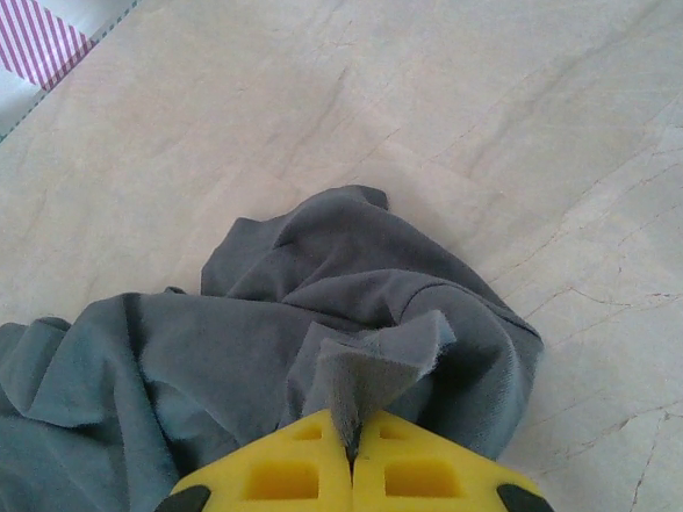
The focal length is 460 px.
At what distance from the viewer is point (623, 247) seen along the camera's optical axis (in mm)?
226

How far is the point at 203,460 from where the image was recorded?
0.278m

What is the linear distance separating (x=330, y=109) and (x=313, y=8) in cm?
9.5

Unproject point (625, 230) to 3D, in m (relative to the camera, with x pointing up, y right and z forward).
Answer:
(0.013, 0.143, 0.228)

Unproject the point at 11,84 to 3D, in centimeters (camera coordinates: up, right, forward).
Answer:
(19.3, -37.0, 51.2)

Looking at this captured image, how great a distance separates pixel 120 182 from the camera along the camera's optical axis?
0.419 metres

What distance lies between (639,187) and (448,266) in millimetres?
103

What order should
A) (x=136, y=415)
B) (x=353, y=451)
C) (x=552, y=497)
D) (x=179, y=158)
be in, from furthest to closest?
1. (x=179, y=158)
2. (x=136, y=415)
3. (x=552, y=497)
4. (x=353, y=451)

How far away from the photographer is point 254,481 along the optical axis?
69 millimetres

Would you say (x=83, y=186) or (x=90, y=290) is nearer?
(x=90, y=290)

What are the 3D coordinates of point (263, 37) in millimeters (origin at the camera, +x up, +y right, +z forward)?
(179, -64, 376)

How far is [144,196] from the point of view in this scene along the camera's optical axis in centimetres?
40.0

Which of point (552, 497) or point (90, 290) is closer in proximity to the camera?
point (552, 497)

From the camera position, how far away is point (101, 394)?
303 millimetres

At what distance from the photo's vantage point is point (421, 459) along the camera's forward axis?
0.232 feet

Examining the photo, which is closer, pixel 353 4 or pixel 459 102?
pixel 459 102

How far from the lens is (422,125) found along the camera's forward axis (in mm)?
292

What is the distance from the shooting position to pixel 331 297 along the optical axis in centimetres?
25.7

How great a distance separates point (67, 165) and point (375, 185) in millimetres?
348

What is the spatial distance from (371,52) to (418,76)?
4.5 cm

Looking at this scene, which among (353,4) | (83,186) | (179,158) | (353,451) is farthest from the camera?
(83,186)

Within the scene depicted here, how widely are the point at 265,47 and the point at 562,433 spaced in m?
0.344

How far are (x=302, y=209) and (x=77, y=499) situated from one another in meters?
0.238
